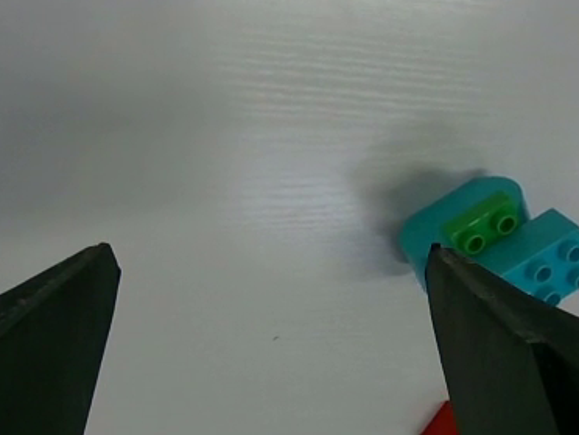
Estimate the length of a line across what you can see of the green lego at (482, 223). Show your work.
Physical size ~ 1.7 cm
Edge pixels: (472, 208), (494, 242)
Size in pixels = sqrt((494 - 472)**2 + (242 - 208)**2) = 40 px
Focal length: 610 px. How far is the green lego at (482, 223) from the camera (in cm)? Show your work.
Distance from the camera = focal length * physical size / size in pixels = 610 * 1.7 / 40 = 25.9 cm
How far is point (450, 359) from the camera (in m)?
0.130
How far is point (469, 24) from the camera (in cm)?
27.2
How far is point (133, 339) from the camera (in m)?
0.292
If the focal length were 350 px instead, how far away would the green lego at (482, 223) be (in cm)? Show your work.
Distance from the camera = focal length * physical size / size in pixels = 350 * 1.7 / 40 = 14.9 cm
